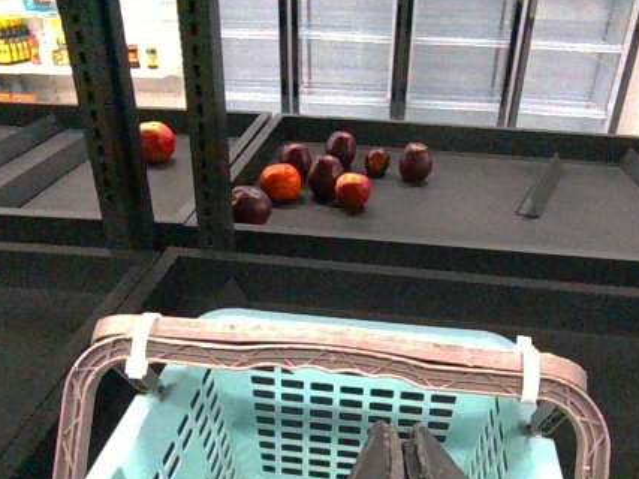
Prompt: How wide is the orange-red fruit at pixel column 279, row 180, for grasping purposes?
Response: Around 0.093 m, I'd say.

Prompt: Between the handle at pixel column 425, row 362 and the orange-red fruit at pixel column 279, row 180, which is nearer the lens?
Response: The nearer one is the handle.

